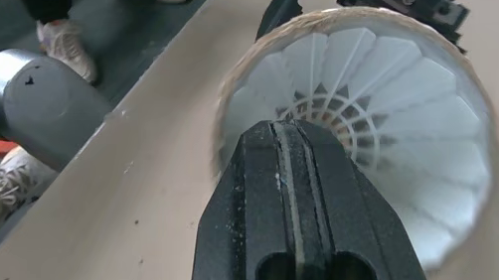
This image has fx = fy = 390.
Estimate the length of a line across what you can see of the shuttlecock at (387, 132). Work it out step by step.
Physical size ≈ 7.4 cm
Endpoints: (228, 72), (493, 173)
Size in pixels = √((493 − 228)² + (173 − 72)²) = 284 px
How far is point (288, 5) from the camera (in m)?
0.172
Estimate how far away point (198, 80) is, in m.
0.249
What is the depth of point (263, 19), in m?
0.176
